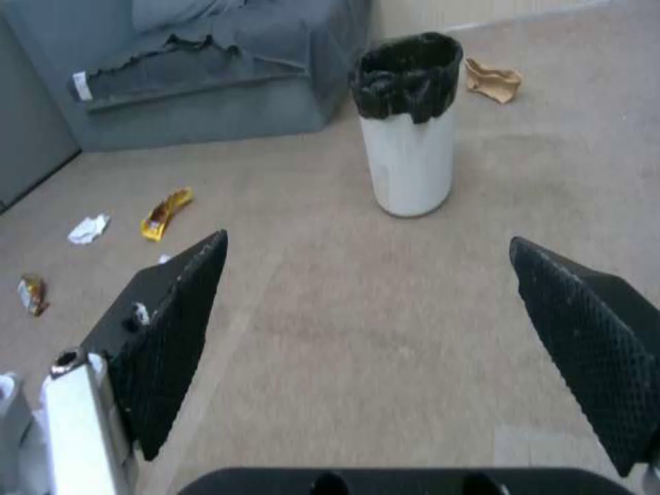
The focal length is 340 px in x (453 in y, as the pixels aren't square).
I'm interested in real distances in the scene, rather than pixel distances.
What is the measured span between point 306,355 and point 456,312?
28.7 cm

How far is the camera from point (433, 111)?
677 mm

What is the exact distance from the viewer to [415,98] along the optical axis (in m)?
0.651

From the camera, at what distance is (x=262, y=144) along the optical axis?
131.0cm

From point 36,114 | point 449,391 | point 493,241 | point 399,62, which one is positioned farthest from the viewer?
point 36,114

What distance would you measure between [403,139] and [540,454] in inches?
18.98

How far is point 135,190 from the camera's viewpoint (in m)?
1.333

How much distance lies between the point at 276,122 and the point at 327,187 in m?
0.417

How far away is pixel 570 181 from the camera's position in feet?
2.541

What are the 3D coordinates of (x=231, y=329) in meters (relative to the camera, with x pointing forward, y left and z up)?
(0.735, 0.214, -0.122)

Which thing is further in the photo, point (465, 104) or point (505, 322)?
point (465, 104)

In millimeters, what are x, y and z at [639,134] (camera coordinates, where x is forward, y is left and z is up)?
(823, -754, 222)

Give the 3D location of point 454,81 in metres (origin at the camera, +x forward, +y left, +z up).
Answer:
(0.686, -0.253, 0.264)

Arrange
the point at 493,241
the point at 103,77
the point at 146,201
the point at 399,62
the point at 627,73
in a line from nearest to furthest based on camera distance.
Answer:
the point at 493,241, the point at 399,62, the point at 627,73, the point at 146,201, the point at 103,77

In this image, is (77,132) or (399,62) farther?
(77,132)

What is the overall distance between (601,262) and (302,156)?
846mm

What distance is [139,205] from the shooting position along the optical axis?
1235 mm

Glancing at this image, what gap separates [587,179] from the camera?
768 millimetres

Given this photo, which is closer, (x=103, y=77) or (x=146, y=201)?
(x=146, y=201)

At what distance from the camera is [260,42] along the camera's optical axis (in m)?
1.135

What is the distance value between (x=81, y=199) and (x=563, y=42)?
1.954 meters

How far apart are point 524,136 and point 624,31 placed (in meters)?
0.656

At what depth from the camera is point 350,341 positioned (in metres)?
0.645
